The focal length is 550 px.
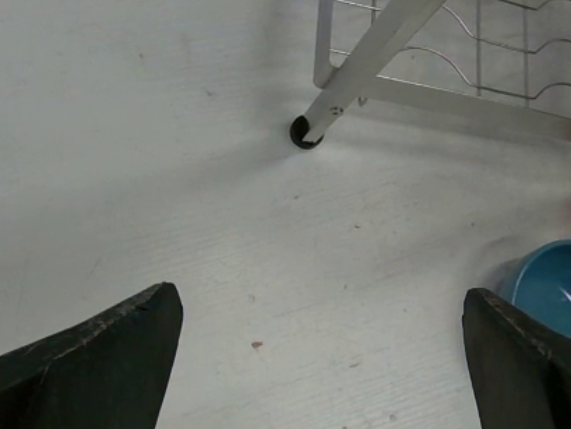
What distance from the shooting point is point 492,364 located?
11.5cm

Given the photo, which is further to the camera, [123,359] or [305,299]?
[305,299]

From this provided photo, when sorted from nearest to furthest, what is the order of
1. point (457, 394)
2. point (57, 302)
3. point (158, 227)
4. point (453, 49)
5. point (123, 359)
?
1. point (123, 359)
2. point (57, 302)
3. point (158, 227)
4. point (457, 394)
5. point (453, 49)

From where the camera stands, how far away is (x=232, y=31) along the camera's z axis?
39.2 cm

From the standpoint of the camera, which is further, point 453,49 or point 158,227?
point 453,49

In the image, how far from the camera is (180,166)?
36.3cm

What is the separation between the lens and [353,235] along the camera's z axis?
1.250 feet

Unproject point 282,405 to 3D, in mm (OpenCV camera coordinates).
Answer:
(-1, 121, 344)

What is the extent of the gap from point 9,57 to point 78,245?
0.403 ft

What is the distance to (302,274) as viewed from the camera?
36.6cm

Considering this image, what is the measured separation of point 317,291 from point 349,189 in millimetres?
76

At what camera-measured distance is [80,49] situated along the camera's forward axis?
364mm

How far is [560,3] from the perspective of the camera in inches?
18.72

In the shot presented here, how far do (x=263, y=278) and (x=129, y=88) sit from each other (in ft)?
0.490

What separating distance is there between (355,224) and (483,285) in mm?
110

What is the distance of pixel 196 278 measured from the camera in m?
0.349

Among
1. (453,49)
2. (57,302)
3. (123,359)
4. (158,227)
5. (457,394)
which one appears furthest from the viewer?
(453,49)

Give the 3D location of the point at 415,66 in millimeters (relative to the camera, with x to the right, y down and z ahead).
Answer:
(101, -115, 422)

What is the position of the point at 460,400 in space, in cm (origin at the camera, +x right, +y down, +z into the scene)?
(12.3, 13.2, 37.2)

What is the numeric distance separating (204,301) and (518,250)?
0.242 metres

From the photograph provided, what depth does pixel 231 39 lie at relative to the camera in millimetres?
390

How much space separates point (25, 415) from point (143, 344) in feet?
0.151

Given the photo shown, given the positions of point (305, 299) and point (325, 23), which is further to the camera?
point (305, 299)
